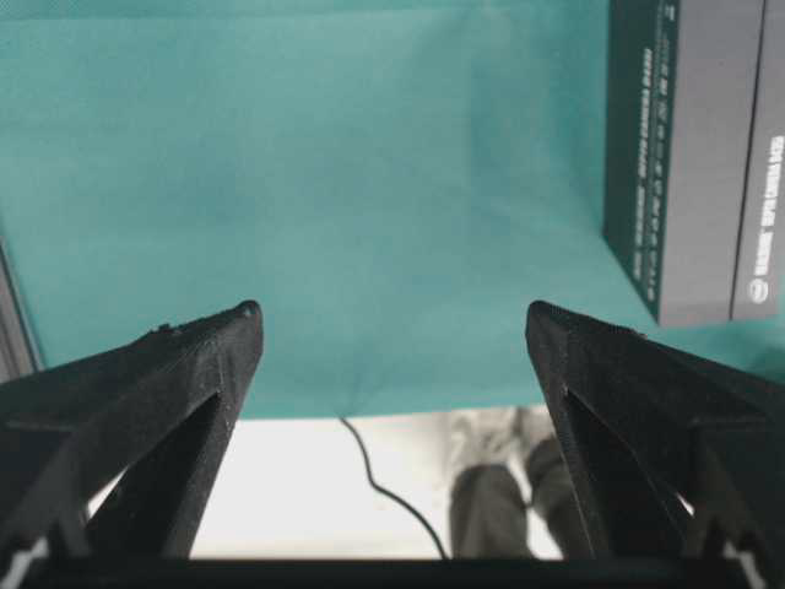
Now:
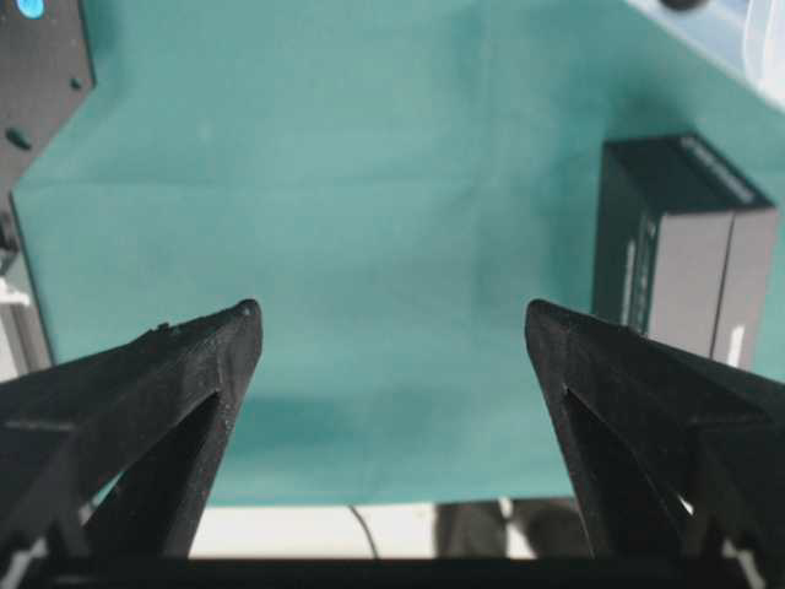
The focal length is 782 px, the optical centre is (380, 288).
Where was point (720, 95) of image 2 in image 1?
out of view
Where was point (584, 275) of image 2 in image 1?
[593, 95]
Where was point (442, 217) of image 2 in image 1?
[424, 22]
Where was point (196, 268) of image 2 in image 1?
[144, 95]
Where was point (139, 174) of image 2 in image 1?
out of view
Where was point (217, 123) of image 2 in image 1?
out of view
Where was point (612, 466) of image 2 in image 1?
on the gripper
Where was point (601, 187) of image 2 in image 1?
out of view
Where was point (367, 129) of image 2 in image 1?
out of view
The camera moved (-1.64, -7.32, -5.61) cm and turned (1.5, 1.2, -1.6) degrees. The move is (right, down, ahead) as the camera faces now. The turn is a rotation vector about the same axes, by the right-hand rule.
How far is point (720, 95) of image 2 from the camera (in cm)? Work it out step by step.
Same point in image 1: out of view, so can't triangulate
Estimated depth ≈ 38.3 cm
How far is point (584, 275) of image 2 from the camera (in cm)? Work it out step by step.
Same point in image 1: (593, 95)
Lens distortion: small
With the camera's turn undone = (593, 95) rotated by (-1.5, -1.2, 1.6) degrees = (579, 123)
Shift in y = 123 − 275 = -152 px
Pixels from centre = 123 − 288 = -165 px
Depth = (focal length × move down − pixels from centre × move ahead) / shift = (782 × (-7.32) − (-165) × (-5.61)) / (-152) = (-5724.24 − 925.65) / (-152) = -6649.89 / (-152) = 43.7 cm
